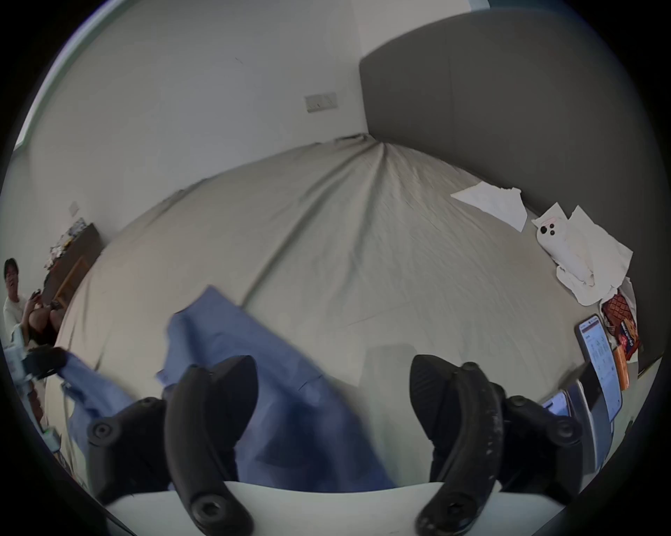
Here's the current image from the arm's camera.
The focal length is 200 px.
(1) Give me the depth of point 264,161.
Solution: 89.5 centimetres.
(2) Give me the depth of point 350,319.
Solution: 20.2 centimetres.
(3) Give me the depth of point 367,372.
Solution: 16.1 centimetres.
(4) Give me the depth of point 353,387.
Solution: 15.3 centimetres.
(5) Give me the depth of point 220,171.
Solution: 98.1 centimetres.
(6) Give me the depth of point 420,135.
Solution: 57.0 centimetres.
